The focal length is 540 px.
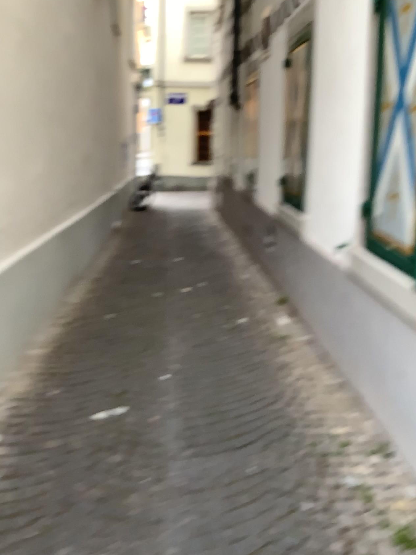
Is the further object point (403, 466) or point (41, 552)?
point (403, 466)

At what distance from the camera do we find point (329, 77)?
11.9 feet

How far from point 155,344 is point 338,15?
2.60 m

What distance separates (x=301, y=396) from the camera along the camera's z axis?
10.6 ft

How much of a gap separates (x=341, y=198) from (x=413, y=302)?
117 centimetres

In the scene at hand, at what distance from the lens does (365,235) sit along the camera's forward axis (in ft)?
9.47

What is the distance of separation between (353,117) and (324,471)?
1931 millimetres

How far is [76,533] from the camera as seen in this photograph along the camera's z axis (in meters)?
2.07

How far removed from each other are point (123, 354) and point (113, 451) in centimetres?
127

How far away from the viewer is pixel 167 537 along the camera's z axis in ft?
6.81

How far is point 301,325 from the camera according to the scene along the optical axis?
449cm

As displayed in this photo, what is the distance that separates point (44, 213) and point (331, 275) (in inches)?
91.6

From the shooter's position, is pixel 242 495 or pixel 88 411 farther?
pixel 88 411

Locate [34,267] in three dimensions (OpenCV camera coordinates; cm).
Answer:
(-129, -7, 395)

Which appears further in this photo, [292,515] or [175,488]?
[175,488]

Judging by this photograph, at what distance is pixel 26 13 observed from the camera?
12.0 ft

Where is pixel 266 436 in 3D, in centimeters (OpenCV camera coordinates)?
(31, 82, 279)

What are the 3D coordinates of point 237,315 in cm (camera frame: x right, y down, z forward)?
(26, 34, 478)

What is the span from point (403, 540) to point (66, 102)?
4410 millimetres

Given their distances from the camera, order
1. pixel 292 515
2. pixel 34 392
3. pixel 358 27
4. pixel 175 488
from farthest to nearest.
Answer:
1. pixel 34 392
2. pixel 358 27
3. pixel 175 488
4. pixel 292 515

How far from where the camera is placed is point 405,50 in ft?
7.72

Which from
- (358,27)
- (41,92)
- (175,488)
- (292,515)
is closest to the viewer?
(292,515)

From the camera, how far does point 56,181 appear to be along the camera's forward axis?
15.3 feet
